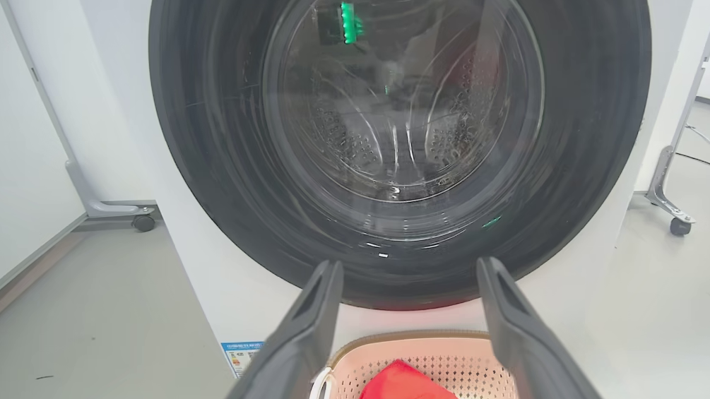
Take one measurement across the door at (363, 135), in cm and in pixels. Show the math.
True size ≈ 45.8 cm
Opposite edges: (164, 135), (636, 135)
Size in the image = 636 − 164 = 472 px
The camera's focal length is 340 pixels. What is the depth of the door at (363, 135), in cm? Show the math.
Depth = focal length × true size ÷ size in the image = 340 × 45.8 ÷ 472 = 33.0 cm
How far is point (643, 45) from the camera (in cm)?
28.9
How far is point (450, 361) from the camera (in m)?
0.506
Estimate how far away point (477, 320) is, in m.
0.498
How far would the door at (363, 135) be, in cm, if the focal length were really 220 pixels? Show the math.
Depth = focal length × true size ÷ size in the image = 220 × 45.8 ÷ 472 = 21.3 cm
